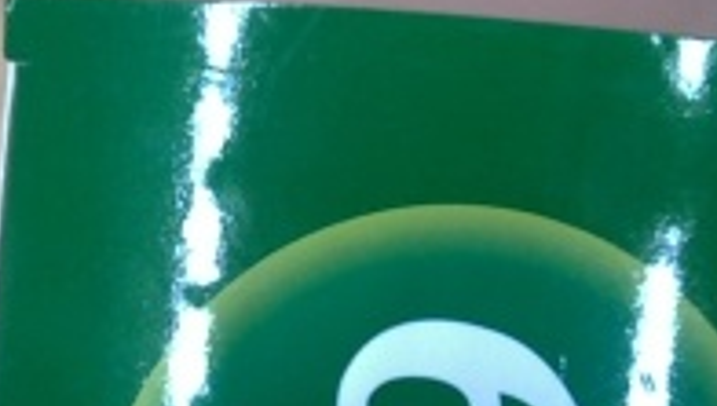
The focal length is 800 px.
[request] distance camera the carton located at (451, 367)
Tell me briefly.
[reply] Looks like 6.9 centimetres.
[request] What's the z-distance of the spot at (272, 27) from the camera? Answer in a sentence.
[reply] It's roughly 7.2 centimetres from the lens.
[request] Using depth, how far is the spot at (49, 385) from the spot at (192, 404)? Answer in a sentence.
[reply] The distance is about 1.3 centimetres.
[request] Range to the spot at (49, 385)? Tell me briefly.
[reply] Somewhere near 6.8 centimetres.
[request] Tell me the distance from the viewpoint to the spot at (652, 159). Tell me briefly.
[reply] 7.2 centimetres or so.
